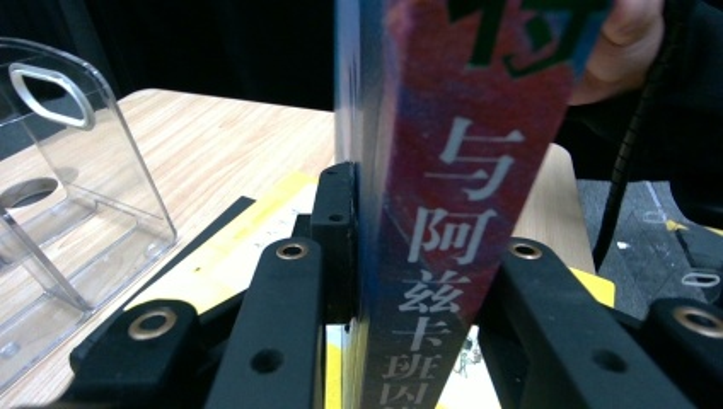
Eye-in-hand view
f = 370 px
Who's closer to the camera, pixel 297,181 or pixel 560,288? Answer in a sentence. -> From the camera's viewpoint, the closer of pixel 297,181 and pixel 560,288 is pixel 560,288.
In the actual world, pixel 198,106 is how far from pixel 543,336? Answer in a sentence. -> Pixel 543,336 lies at a distance from pixel 198,106 of about 0.54 m.
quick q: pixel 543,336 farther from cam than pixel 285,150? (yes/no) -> No.
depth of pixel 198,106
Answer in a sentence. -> The distance from the camera to pixel 198,106 is 0.51 m.
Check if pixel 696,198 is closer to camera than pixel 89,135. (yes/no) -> No.
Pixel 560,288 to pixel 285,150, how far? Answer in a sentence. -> The 3D distance between pixel 560,288 and pixel 285,150 comes to 0.38 m.
